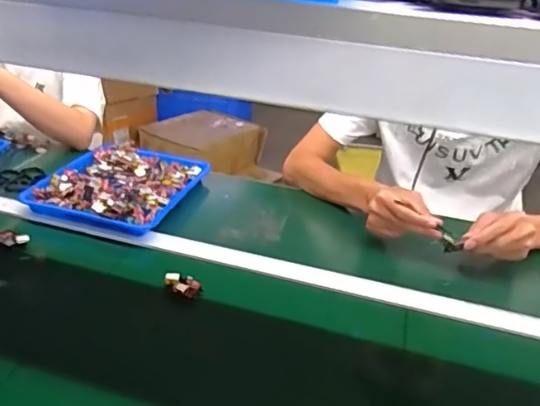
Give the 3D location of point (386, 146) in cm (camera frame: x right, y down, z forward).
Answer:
(22.2, -11.0, 115.8)

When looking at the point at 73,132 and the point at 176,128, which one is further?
the point at 176,128

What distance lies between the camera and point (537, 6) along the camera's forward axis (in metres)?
0.303

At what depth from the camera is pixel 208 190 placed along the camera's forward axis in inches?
42.35

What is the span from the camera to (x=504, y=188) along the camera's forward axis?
3.671 feet

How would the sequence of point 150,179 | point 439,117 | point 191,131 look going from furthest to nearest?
point 191,131 > point 150,179 > point 439,117

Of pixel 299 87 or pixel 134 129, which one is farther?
pixel 134 129

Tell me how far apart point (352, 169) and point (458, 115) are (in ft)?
6.899

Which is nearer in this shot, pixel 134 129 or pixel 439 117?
pixel 439 117

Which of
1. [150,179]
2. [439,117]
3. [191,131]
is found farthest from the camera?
[191,131]

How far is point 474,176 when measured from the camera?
1123mm

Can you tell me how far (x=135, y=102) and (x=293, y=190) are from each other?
1595mm

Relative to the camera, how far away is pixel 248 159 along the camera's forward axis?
2538 mm

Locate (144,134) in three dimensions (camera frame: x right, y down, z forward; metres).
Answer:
(-0.575, -0.314, 2.555)

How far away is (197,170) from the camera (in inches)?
42.65

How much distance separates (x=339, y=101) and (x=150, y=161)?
2.610 ft

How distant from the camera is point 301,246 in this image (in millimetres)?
1125

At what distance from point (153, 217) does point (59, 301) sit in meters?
0.726

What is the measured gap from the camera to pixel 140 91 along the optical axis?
2568 millimetres

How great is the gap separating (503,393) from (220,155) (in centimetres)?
149.2

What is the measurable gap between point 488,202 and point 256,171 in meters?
1.574

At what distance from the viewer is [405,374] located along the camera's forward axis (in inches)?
45.10

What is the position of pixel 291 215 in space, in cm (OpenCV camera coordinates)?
(3.8, 2.4, 112.8)
